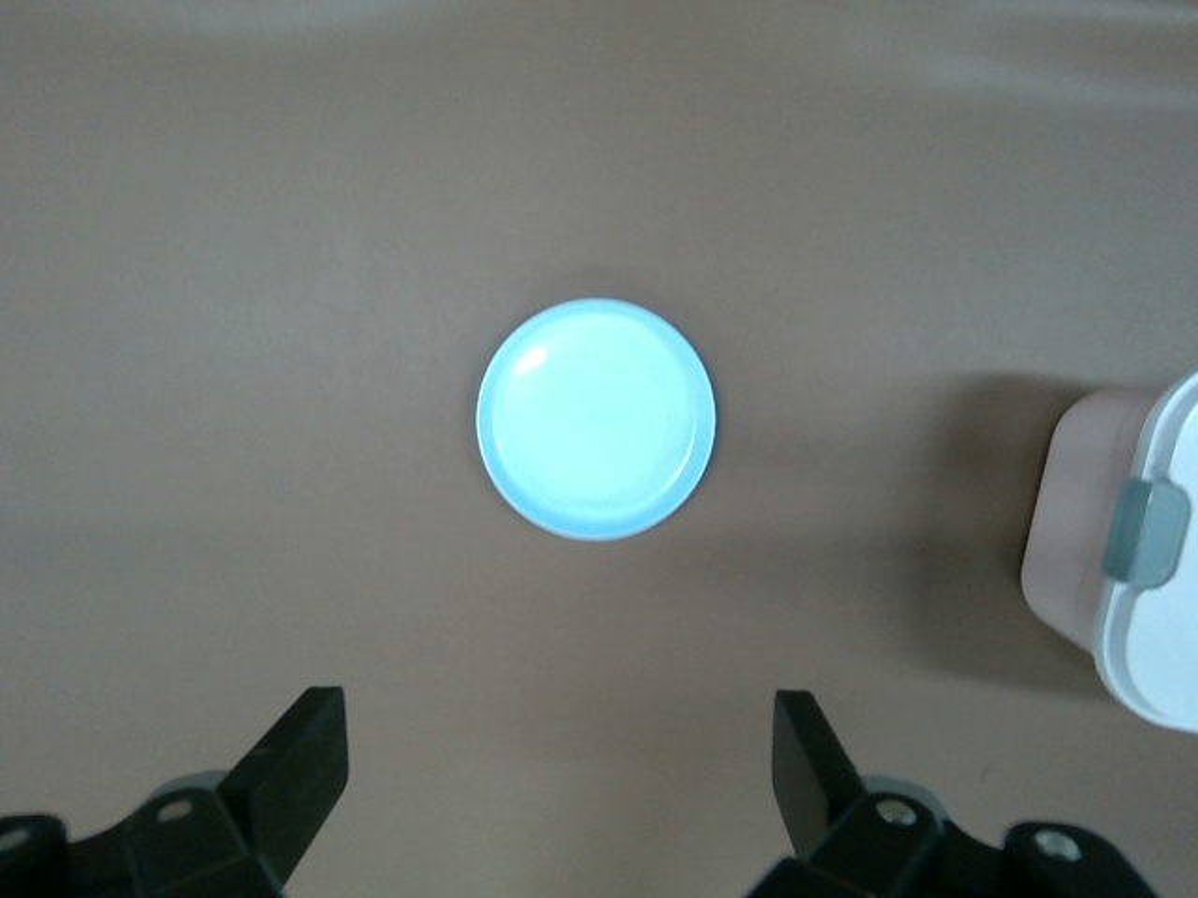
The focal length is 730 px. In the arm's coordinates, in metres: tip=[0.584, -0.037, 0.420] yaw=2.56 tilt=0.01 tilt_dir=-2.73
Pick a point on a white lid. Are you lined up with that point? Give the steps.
White lid: at (1146, 637)
Where the gripper would land: (589, 494)
Gap right in the picture ~ 0.344 m
Gap up in the picture ~ -0.077 m
Picture right, in the arm's axes = (cos(yaw), sin(yaw)) = (cos(2.56), sin(2.56)) = (-0.836, 0.549)
Picture up, in the arm's axes = (-sin(yaw), cos(yaw)) = (-0.549, -0.836)
Move = gap right * picture right + gap up * picture up = 0.344 * (-0.836, 0.549) + (-0.077) * (-0.549, -0.836) = (-0.245, 0.253) m
Goal = tip + move = (0.584, -0.037) + (-0.245, 0.253) = (0.339, 0.216) m
Length of the move = sqrt((-0.245)**2 + 0.253**2) = 0.352 m
Lined up (within 0.02 m)? 0.352 >= 0.02, so no
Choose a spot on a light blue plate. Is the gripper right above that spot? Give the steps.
Light blue plate: at (596, 403)
Where the gripper would land: (589, 494)
Gap right in the picture ~ 0.008 m
Gap up in the picture ~ 0.073 m
Picture right, in the arm's axes = (cos(yaw), sin(yaw)) = (cos(2.56), sin(2.56)) = (-0.836, 0.549)
Picture up, in the arm's axes = (-sin(yaw), cos(yaw)) = (-0.549, -0.836)
Move = gap right * picture right + gap up * picture up = 0.008 * (-0.836, 0.549) + 0.073 * (-0.549, -0.836) = (-0.047, -0.057) m
Goal = tip + move = (0.584, -0.037) + (-0.047, -0.057) = (0.537, -0.094) m
Length of the move = sqrt((-0.047)**2 + (-0.057)**2) = 0.074 m
Lined up (within 0.02 m)? 0.074 >= 0.02, so no
